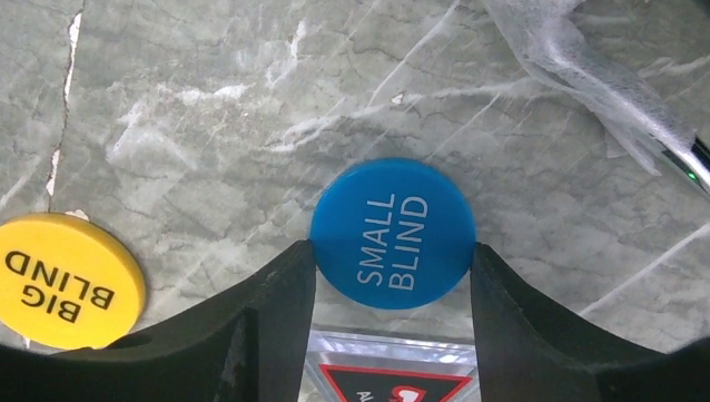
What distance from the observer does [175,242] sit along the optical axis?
0.160m

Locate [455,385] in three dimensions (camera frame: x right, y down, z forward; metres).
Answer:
(0.036, 0.065, 0.168)

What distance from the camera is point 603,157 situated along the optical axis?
13.5 centimetres

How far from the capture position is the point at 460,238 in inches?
5.64

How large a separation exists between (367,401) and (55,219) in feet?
0.382

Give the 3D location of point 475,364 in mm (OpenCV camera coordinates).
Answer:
(43, 58, 169)

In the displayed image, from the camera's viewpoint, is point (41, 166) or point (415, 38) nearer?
point (415, 38)

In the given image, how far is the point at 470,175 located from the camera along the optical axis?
0.141 metres

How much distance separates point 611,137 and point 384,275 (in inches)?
3.11

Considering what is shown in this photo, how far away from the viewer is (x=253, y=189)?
150 mm

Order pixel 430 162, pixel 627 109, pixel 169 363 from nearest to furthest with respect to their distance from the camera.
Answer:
pixel 169 363 < pixel 627 109 < pixel 430 162

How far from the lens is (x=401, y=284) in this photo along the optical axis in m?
0.151

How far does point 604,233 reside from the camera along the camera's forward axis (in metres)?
0.146

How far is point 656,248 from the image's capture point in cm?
14.7

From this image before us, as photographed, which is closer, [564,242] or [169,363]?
[169,363]

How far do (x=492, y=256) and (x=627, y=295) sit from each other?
6.8 cm

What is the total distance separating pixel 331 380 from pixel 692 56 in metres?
0.151

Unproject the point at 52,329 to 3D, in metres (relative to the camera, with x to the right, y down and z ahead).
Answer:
(-0.100, 0.042, 0.173)

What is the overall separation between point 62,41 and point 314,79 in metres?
0.066

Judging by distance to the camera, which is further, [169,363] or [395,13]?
[395,13]

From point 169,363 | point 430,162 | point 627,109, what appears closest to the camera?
point 169,363

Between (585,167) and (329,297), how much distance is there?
92 mm

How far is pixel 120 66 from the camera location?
13.6 centimetres
